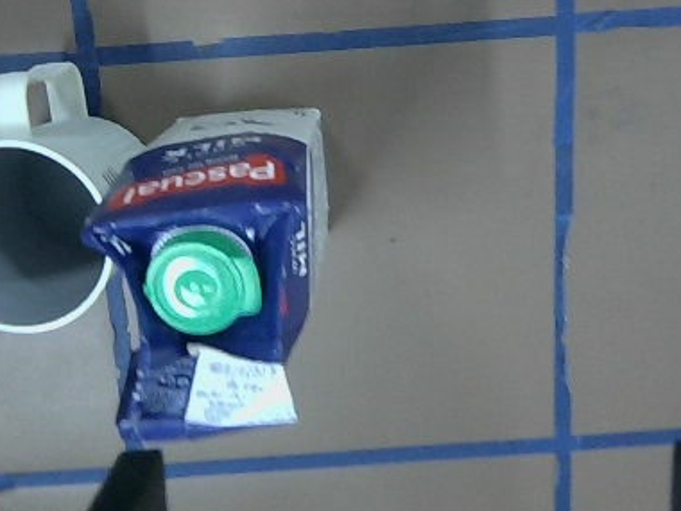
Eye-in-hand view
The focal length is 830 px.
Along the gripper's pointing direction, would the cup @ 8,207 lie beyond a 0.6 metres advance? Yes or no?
no
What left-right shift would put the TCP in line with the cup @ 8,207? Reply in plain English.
The left-right offset of the cup @ 8,207 with respect to the end effector is 182 millimetres to the left.
